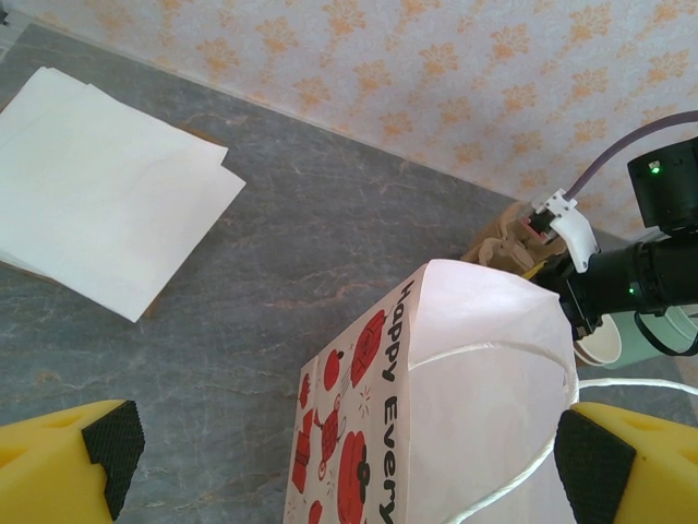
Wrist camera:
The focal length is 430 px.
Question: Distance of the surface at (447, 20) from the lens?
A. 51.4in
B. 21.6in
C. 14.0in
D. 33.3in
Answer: B. 21.6in

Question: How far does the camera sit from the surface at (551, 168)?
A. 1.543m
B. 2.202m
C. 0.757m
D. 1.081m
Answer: C. 0.757m

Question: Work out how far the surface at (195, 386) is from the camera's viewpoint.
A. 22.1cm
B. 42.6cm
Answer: B. 42.6cm

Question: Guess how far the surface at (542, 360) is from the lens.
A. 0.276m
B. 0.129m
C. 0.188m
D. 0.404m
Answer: A. 0.276m

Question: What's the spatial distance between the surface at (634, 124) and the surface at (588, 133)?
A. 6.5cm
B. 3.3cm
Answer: A. 6.5cm

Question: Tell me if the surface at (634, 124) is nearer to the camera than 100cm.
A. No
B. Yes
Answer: B. Yes

